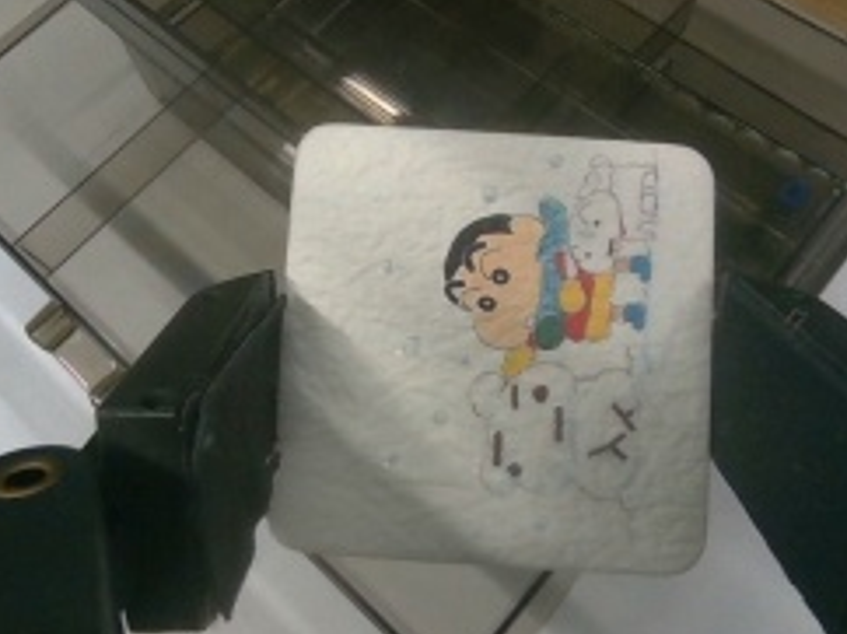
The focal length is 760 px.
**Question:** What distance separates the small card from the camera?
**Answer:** 0.087 m

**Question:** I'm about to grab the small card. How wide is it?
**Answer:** 0.048 m

